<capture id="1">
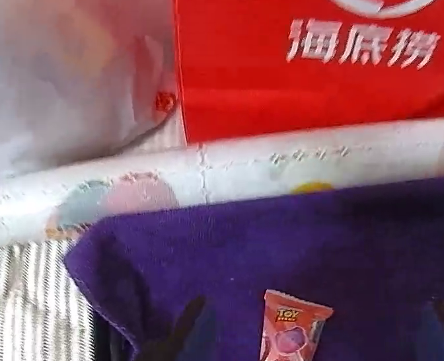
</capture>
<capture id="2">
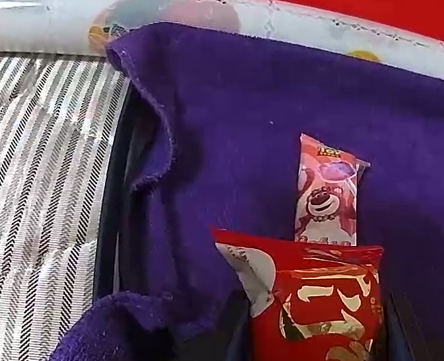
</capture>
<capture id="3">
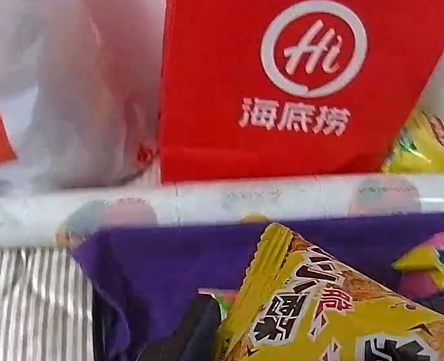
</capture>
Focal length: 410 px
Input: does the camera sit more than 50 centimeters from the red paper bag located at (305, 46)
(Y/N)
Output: N
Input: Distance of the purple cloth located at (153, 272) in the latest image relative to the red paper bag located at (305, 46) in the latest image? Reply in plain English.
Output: Approximately 20.6 centimeters.
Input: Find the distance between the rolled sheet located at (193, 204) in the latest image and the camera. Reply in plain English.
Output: 31.5 centimeters from the camera.
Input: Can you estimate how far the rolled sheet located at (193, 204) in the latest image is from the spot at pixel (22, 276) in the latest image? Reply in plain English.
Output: 15.4 centimeters or so.
